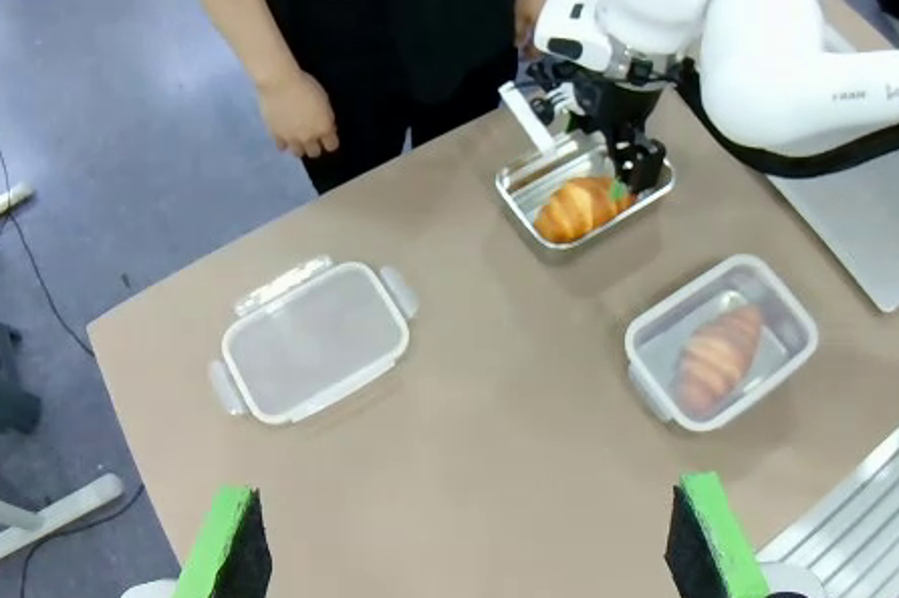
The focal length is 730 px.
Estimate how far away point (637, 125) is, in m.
0.657
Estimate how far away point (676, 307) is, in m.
0.737
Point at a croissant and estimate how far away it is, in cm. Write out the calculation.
Position in the image: (575, 206)
Edge pixels: (567, 182), (596, 230)
Size in the image = √((596 - 567)² + (230 - 182)²) = 56 px
Real size ≈ 6.2 cm
Distance from the camera = focal length × real size / size in the image = 730 × 6.2 / 56 = 80.8 cm
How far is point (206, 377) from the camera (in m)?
0.754
